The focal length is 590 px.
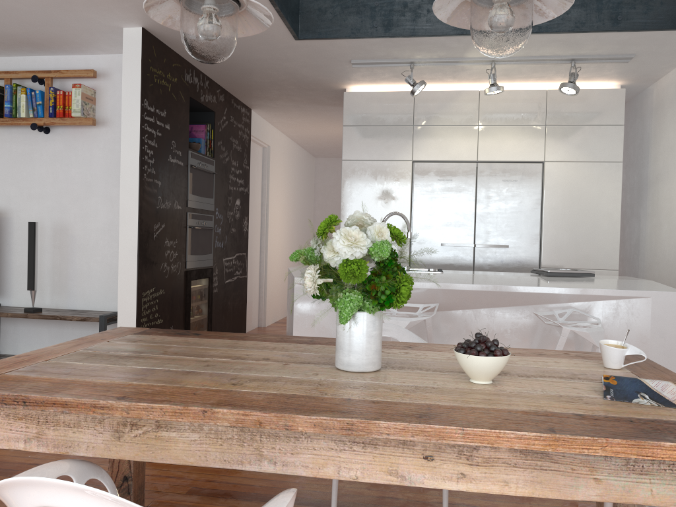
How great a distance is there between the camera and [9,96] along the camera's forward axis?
178 inches

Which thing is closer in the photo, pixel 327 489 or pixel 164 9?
pixel 164 9

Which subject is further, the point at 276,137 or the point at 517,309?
the point at 276,137

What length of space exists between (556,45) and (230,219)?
3.32 m

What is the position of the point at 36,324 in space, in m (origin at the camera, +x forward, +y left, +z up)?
(4.73, 2.44, -0.57)

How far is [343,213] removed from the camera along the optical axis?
17.4ft

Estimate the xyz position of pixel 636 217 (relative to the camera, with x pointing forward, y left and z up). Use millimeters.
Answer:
(5302, -2705, 326)

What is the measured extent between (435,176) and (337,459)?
4196 mm

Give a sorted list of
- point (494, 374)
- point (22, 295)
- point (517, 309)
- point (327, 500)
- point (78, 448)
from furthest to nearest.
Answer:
point (22, 295)
point (517, 309)
point (327, 500)
point (494, 374)
point (78, 448)

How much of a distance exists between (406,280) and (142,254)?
2.90 metres

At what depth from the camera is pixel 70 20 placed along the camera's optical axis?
12.7ft

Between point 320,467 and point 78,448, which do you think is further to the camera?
point 78,448

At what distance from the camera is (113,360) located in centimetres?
167

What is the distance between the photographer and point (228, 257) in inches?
228

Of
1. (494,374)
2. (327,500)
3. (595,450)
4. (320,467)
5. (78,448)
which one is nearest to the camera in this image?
(595,450)

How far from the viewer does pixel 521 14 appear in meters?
1.52

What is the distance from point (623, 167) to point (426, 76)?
2.26 metres

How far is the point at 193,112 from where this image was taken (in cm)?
538

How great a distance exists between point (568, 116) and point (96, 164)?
3.93m

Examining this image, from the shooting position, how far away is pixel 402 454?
1217 millimetres

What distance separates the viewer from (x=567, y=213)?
501 cm

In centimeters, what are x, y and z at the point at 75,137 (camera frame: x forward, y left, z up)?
(465, 209, 92)

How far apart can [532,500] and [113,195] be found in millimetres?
3675
